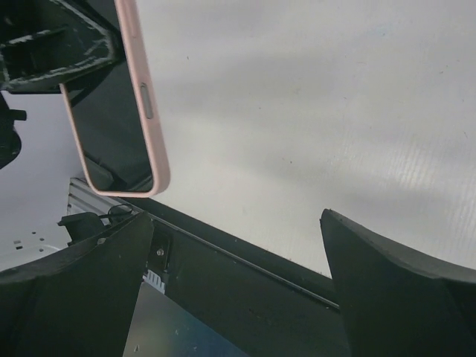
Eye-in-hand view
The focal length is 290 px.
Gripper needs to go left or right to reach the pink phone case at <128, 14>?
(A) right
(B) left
(B)
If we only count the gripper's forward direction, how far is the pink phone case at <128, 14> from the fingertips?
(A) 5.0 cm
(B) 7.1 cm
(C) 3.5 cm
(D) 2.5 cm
(B)
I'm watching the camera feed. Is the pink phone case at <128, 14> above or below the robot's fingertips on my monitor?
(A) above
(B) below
(A)
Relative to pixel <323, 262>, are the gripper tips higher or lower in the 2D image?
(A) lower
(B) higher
(B)
